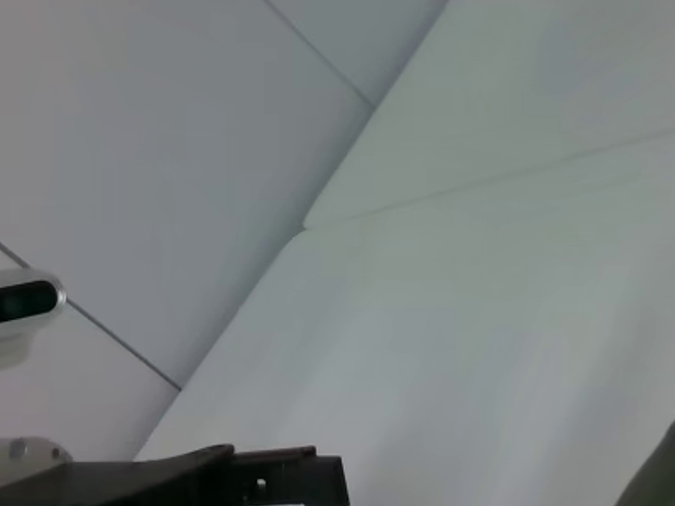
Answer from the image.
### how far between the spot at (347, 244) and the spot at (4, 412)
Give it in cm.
34.6

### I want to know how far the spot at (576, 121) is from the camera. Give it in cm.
75.1

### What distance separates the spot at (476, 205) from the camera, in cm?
78.3

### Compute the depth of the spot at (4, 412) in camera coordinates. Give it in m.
0.948

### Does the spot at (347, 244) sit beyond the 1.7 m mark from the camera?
no

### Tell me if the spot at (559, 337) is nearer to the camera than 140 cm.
yes

